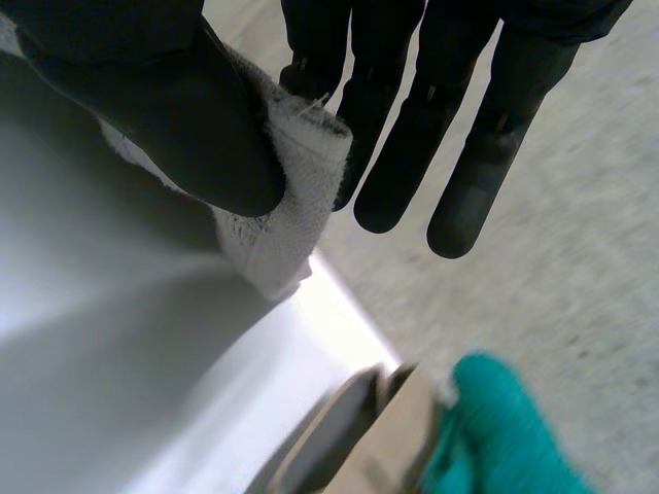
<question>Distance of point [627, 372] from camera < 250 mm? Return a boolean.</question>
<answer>False</answer>
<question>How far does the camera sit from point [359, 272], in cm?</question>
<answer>Maybe 58.8 cm.</answer>
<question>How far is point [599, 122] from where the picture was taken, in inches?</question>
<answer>Its depth is about 18.7 in.</answer>
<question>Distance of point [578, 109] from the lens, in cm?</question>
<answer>Estimated at 48.1 cm.</answer>
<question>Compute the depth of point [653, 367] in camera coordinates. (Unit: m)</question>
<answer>It's about 0.493 m away.</answer>
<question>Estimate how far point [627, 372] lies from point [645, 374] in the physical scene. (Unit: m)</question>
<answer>That's roughly 0.018 m.</answer>
